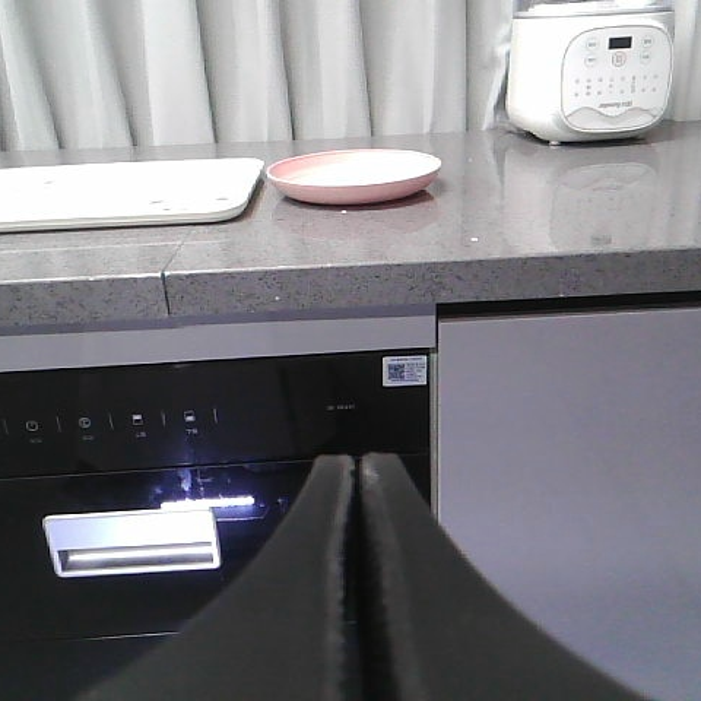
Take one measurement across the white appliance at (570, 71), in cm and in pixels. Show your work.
Physical span ~ 22.1 cm
Edges: (508, 71), (671, 71)
Span in the image = 671 - 508 = 163 px
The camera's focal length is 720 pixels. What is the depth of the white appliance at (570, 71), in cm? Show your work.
Distance from the camera = focal length * physical span / span in the image = 720 * 22.1 / 163 = 97.6 cm
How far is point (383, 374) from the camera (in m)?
0.661
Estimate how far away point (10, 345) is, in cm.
63.3
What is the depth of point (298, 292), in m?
0.608
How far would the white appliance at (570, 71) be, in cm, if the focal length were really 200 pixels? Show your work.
Distance from the camera = focal length * physical span / span in the image = 200 * 22.1 / 163 = 27.1 cm
